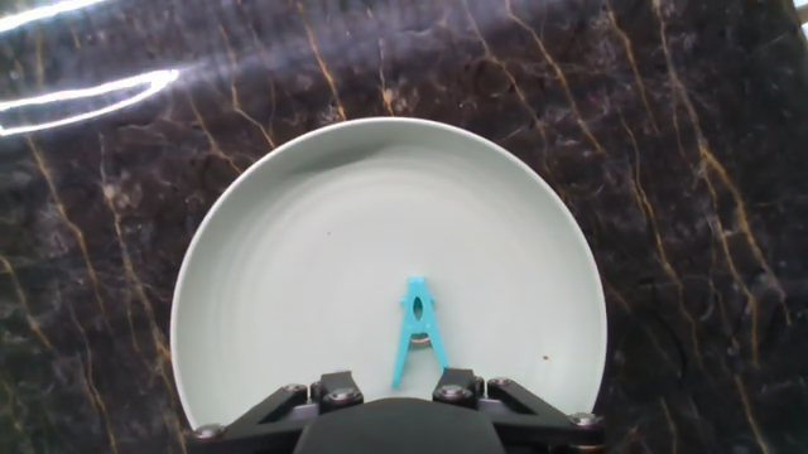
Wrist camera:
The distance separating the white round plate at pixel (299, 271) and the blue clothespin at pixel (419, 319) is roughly 0.064 meters.
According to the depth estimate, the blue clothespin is 0.278 meters from the camera.
